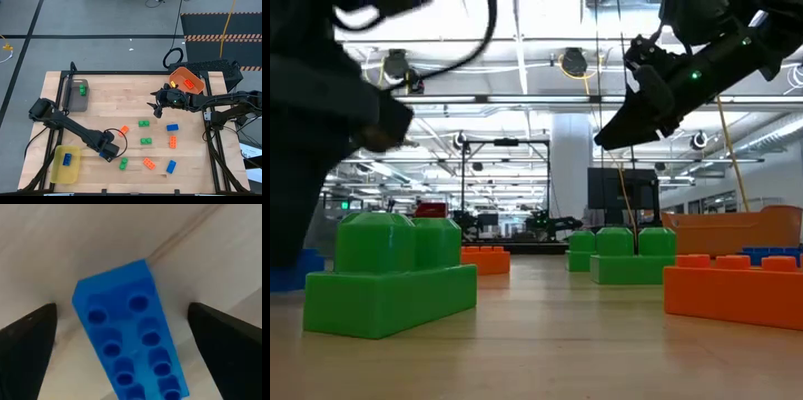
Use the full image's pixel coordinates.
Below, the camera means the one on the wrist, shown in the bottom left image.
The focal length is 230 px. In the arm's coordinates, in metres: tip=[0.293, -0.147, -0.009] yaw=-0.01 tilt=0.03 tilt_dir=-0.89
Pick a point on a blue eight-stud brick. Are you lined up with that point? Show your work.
Blue eight-stud brick: pixel (129, 337)
Where the gripper would land: (122, 316)
Offset right in the picture: about 0.001 m
Offset up in the picture: about 0.002 m
Picture right, in the arm's axes = (cos(yaw), sin(yaw)) = (cos(-0.01), sin(-0.01)) = (1.000, -0.010)
Picture up, in the arm's axes = (-sin(yaw), cos(yaw)) = (0.010, 1.000)
Move = offset right * picture right + offset up * picture up = 0.001 * (1.000, -0.010) + 0.002 * (0.010, 1.000) = (0.001, 0.002) m
New position = tip + move = (0.293, -0.147) + (0.001, 0.002) = (0.294, -0.145) m
Distance to move = sqrt(0.001^2 + 0.002^2) = 0.002 m
Lined up (within 0.02 m)? 0.002 < 0.02, so yes
